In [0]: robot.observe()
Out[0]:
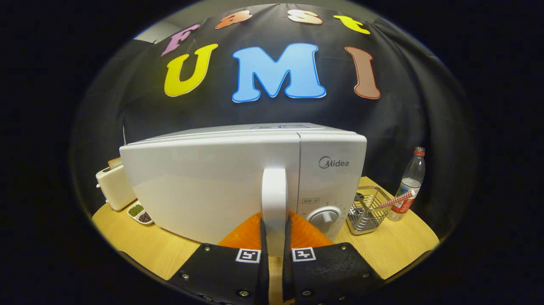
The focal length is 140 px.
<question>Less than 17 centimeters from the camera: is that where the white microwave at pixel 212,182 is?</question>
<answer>Yes.</answer>
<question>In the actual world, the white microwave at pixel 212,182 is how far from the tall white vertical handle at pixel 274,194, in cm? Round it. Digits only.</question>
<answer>7</answer>
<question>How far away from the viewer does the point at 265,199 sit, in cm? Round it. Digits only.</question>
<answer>10</answer>
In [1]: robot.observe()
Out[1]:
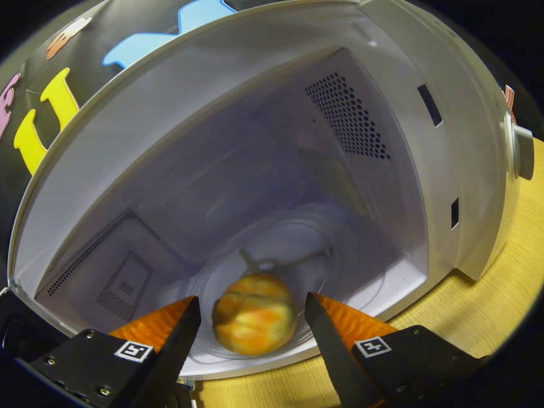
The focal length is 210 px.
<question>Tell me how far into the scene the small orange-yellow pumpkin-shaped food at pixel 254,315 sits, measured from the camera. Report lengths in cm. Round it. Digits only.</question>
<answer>12</answer>
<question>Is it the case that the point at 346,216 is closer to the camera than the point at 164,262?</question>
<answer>Yes.</answer>
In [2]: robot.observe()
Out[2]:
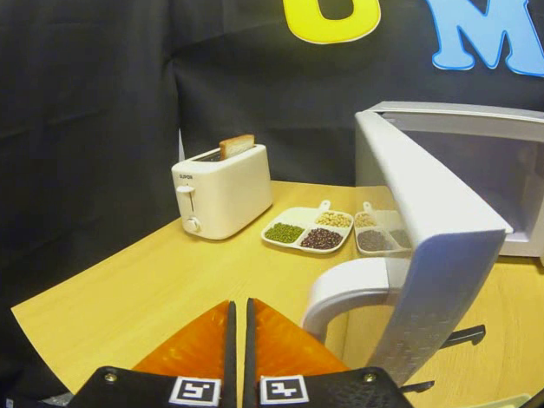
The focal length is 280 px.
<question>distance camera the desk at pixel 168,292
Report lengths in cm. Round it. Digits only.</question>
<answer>39</answer>
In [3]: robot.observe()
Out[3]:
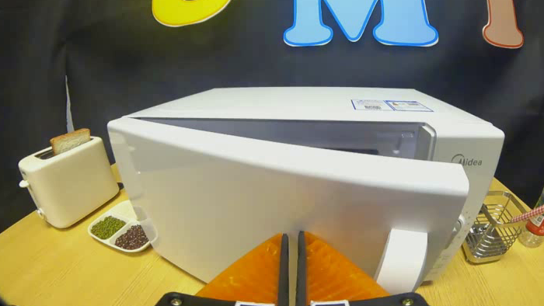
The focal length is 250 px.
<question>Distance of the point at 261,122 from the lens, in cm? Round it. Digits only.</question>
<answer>21</answer>
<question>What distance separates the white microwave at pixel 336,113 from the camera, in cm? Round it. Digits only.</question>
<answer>22</answer>
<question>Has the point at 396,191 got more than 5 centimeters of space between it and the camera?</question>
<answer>Yes.</answer>
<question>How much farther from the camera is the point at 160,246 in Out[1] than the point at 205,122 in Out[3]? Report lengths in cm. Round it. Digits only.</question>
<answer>7</answer>
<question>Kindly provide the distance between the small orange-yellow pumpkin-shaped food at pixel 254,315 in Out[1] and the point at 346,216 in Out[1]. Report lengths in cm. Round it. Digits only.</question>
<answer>16</answer>
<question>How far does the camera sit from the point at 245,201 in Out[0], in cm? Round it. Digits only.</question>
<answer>13</answer>
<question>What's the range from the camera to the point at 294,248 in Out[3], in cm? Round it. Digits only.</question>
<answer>15</answer>
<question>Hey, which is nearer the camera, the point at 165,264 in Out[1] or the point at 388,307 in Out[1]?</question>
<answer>point at 388,307 in Out[1]</answer>
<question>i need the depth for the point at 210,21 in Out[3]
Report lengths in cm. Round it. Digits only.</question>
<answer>54</answer>
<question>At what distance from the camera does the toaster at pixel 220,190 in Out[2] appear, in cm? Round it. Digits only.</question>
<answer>49</answer>
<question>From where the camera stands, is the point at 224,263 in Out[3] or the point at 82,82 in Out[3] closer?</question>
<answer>point at 224,263 in Out[3]</answer>
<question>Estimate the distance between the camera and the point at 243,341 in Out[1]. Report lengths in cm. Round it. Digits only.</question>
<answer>11</answer>
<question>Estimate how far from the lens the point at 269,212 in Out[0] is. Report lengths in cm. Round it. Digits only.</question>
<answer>11</answer>
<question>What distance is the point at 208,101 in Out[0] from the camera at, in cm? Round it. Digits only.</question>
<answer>47</answer>
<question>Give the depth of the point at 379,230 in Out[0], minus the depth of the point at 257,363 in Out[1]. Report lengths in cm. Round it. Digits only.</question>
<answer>9</answer>
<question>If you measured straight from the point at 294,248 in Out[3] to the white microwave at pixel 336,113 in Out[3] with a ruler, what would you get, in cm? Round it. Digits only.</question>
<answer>13</answer>
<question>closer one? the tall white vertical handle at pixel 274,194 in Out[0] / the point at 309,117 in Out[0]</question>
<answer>tall white vertical handle at pixel 274,194 in Out[0]</answer>
